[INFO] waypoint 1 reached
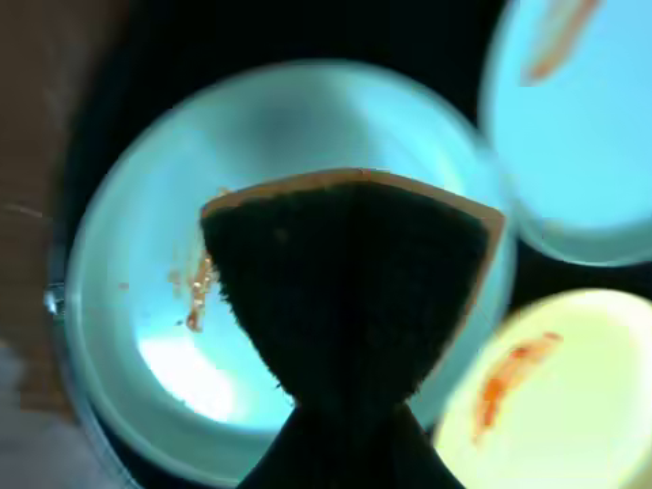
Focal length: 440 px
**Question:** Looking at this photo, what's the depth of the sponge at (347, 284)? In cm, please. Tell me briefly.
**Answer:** Its depth is about 7.4 centimeters.

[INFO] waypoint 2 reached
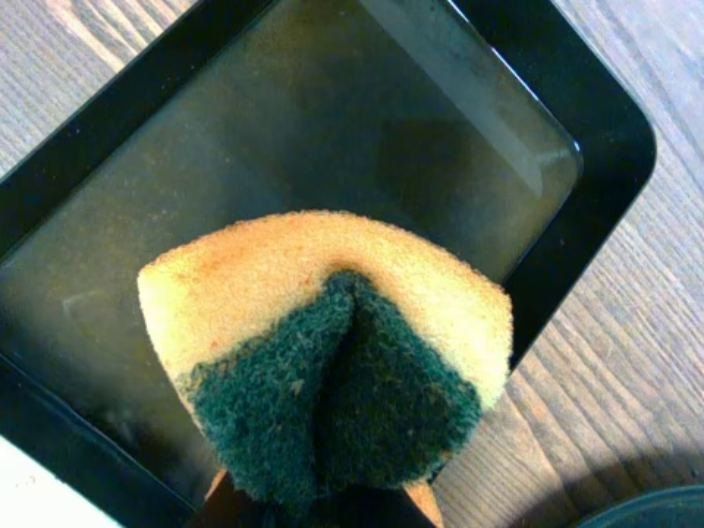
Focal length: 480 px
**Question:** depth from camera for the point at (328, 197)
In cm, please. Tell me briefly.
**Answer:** Roughly 21.9 centimeters from the viewpoint.

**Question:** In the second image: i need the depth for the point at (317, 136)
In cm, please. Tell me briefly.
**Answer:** Depth: 21.8 centimeters.

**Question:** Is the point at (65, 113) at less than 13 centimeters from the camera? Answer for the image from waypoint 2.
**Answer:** No.

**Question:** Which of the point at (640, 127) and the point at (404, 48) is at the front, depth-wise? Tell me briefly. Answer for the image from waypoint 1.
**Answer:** Closer: the point at (404, 48)

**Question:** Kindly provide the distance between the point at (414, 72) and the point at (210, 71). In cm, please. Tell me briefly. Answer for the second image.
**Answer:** Roughly 9.8 centimeters.

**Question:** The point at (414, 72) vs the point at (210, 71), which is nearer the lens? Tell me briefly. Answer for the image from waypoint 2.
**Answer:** The point at (210, 71) is closest.

